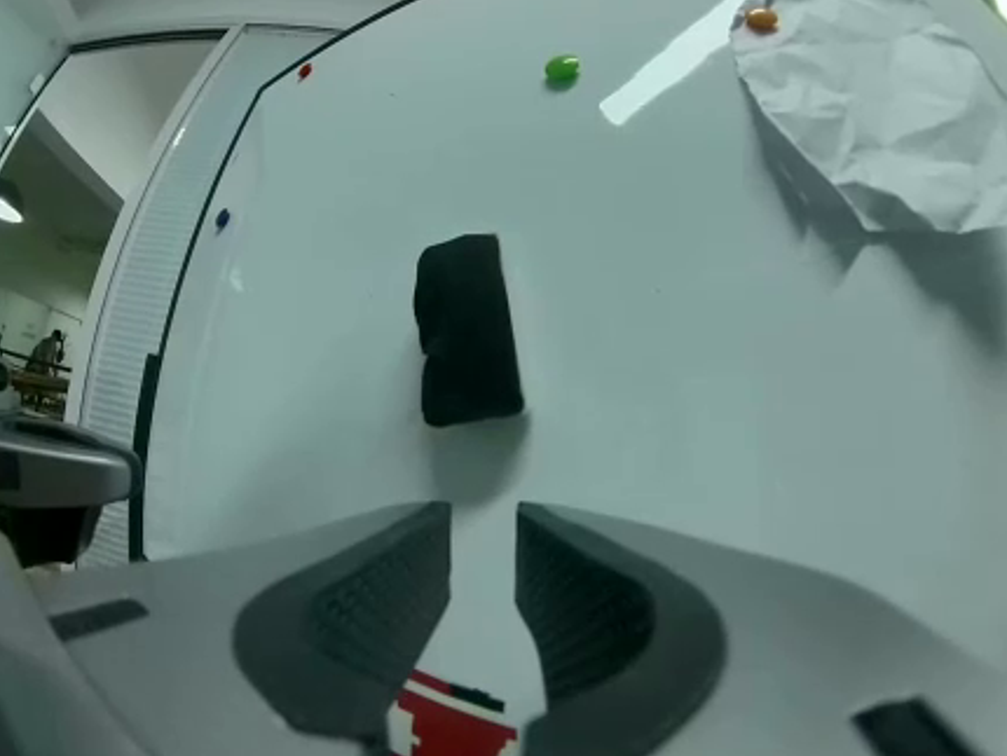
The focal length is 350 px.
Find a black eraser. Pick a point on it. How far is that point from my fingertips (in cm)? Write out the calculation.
Where the fingertips would meet: pixel (455, 495), depth ≈ 10.7 cm
Black eraser: pixel (469, 380), depth ≈ 17.7 cm
Forward = object depth - fingertip depth = 17.7 - 10.7 = 7.0 cm
Right of the fingertips ≈ 0.3 cm
Down from the fingertips ≈ -2.7 cm
Total distance = √(forward² + right² + down²) = √(7.0² + 0.3² + (-2.7)²) = 7.5 cm
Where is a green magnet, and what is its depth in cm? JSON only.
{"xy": [563, 69], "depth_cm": 25.5}
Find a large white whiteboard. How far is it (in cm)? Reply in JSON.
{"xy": [776, 443], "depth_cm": 14.1}
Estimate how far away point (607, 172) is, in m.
0.222
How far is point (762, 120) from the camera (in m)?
0.183
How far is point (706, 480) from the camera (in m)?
0.151
